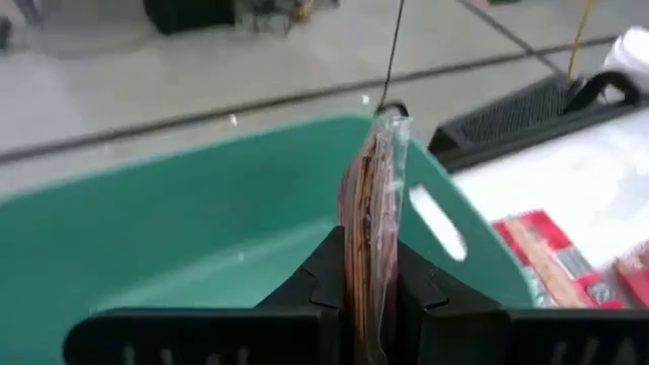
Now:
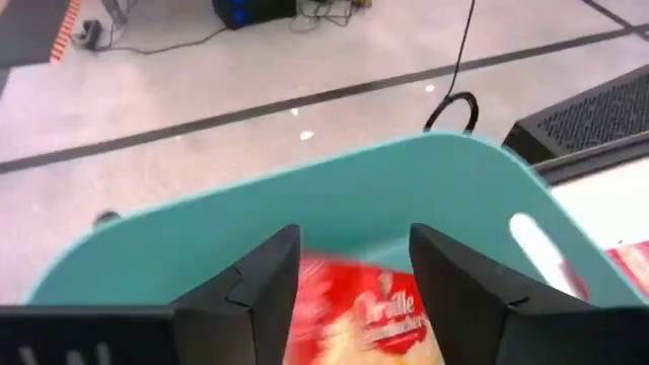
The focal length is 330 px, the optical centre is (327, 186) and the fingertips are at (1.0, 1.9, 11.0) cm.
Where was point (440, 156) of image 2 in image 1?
[350, 138]
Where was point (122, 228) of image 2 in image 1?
[24, 203]
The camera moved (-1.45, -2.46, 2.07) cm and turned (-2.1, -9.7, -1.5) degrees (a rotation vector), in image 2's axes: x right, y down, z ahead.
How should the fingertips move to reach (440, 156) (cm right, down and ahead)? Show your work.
Same point in image 1: (350, 138)
Lens distortion: small
Without the rotation = (350, 138) rotated by (2.1, 9.7, 1.5) degrees = (409, 125)
Disparity in x = 409 − 440 = -31 px
Pixels from centre = 409 − 327 = 82 px
Depth = (focal length × move right − pixels from centre × move ahead) / disparity = (330 × (-1.45) − 82 × 2.07) / (-31) = (-478.5 − 169.74) / (-31) = -648.24 / (-31) = 20.9 cm
Right of the camera = (x − centre x) × depth / focal length = (440 − 327) × 20.9 / 330 = 7.2 cm
Down from the camera = (y − centre y) × depth / focal length = (156 − 186) × 20.9 / 330 = -1.9 cm
Offset = (right, down, depth) − fingertips = (7.2, -1.9, 20.9) − (1.0, 1.9, 11.0) = (6.2, -3.8, 9.9) cm
Between the fingers? no
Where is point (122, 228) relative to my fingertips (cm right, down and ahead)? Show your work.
Same point in image 1: (24, 203)
Lens distortion: small
Without the rotation = (24, 203) rotated by (2.1, 9.7, 1.5) degrees = (114, 183)
Disparity in y = 183 − 228 = -45 px
Pixels from centre = 183 − 186 = -3 px
Depth = (focal length × move down − pixels from centre × move ahead) / disparity = (330 × (-2.46) − (-3) × 2.07) / (-45) = (-811.8 − (-6.21)) / (-45) = -805.59 / (-45) = 17.9 cm
Right of the camera ≈ -11.3 cm
Down from the camera ≈ 2.3 cm
Offset = (right, down, depth) − fingertips = (-11.3, 2.3, 17.9) − (1.0, 1.9, 11.0) = (-12.3, 0.4, 6.9) cm
Between the fingers? no
